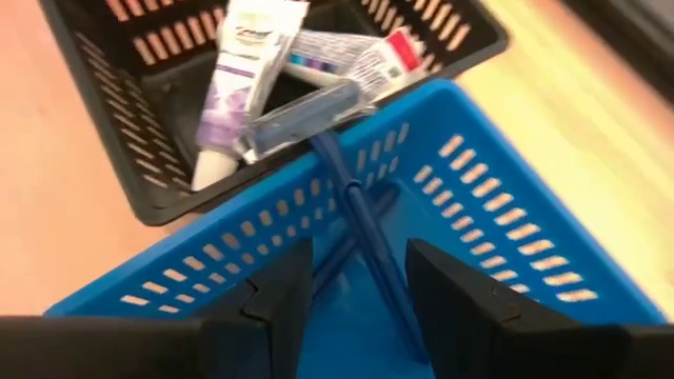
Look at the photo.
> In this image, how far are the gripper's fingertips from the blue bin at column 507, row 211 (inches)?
2.4 in
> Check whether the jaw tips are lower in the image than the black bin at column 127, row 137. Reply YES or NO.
YES
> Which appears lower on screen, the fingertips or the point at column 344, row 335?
The point at column 344, row 335
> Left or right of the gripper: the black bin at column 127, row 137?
Left
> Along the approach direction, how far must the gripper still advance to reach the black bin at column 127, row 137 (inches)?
0.9 in
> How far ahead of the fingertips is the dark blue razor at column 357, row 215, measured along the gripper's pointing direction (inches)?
0.3 in
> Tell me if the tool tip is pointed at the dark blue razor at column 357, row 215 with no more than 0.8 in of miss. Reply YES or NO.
YES
